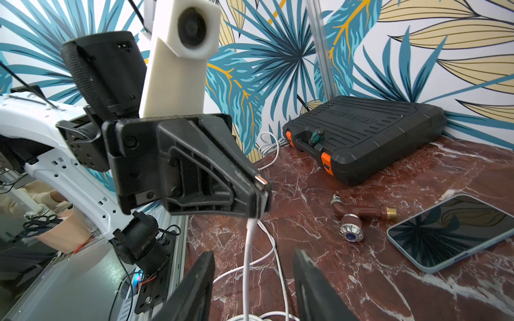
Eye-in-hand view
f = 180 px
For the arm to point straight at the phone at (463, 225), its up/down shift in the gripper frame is 0.121 m down.
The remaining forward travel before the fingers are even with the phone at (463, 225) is 0.143 m.
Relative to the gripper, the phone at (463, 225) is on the right.
